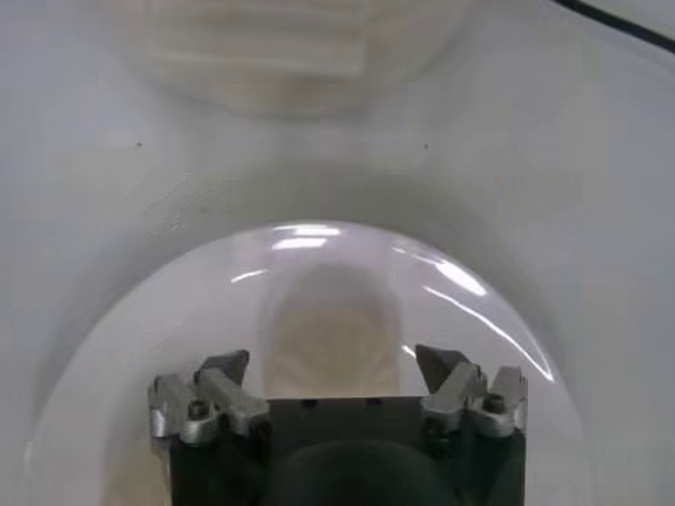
How far off is the surface at (x=413, y=161) from whoever took this picture?
Answer:
313 millimeters
Give me the range from the camera to the surface at (x=173, y=110).
Answer:
296 millimeters
please estimate depth for the surface at (x=624, y=462)
Answer:
297 millimeters
Which of the surface at (x=340, y=57) or the surface at (x=43, y=226) is the shorter distance from the camera?
Answer:
the surface at (x=43, y=226)
What is the depth value of the surface at (x=14, y=83)?
Answer:
285 millimeters
Please tell me the depth of the surface at (x=135, y=387) as seen from the camera.
Answer:
250 millimeters
